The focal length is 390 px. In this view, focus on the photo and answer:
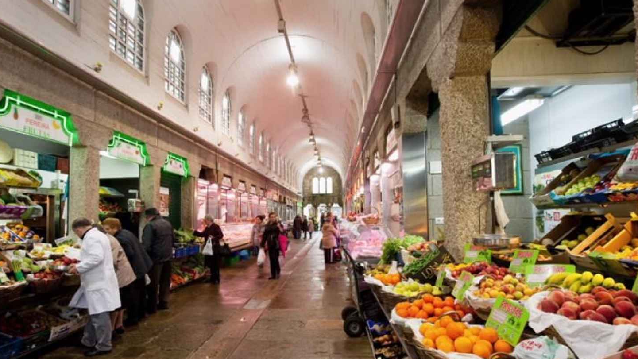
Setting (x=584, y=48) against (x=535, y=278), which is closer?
(x=535, y=278)

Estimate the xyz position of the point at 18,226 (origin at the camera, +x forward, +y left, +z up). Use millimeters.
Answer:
(5828, 4587, -717)

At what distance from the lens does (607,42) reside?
5.34m

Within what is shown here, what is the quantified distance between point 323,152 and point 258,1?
916 inches

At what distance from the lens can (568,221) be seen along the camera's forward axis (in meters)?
4.28

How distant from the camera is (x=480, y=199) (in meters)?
4.15

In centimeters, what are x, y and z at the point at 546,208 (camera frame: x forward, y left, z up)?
(469, -269, -35)

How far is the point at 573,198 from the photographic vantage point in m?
3.93

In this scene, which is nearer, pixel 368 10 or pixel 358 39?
pixel 368 10

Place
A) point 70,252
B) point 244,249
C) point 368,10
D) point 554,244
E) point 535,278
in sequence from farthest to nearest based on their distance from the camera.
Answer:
point 244,249, point 368,10, point 70,252, point 554,244, point 535,278

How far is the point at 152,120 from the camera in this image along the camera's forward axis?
8.32 m

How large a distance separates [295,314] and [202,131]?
6.86 meters

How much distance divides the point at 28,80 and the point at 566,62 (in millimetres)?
7128

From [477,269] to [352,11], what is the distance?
770 cm

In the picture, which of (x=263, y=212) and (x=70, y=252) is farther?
(x=263, y=212)

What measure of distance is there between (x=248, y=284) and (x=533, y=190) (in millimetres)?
6295

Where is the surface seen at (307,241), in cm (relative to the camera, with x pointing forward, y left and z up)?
(2305, 73, -365)

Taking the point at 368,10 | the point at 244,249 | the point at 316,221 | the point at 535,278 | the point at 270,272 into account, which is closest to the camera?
the point at 535,278

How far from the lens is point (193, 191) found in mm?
10472

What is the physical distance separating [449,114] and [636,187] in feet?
5.84

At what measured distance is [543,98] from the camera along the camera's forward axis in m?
7.53

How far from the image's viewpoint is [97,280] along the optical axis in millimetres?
4298

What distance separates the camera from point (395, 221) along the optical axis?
903 centimetres
